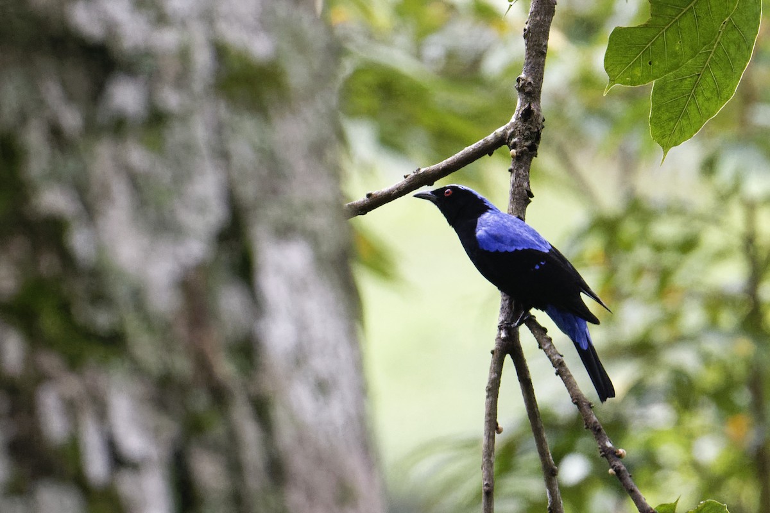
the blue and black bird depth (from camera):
89.8 centimetres
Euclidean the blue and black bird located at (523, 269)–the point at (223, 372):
38.1 centimetres
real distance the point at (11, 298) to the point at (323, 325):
16.6 centimetres
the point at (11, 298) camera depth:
56.1 centimetres
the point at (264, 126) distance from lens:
62.3 centimetres
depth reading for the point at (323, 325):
60.9 centimetres
